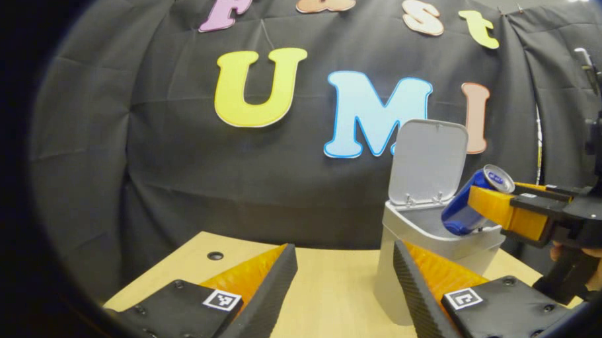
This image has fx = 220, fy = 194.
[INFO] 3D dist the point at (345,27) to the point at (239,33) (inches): 18
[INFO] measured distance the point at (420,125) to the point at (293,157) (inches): 18
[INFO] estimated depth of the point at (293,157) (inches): 29
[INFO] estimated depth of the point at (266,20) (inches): 28
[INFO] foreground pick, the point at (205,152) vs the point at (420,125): point at (420,125)
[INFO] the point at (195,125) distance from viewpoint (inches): 30
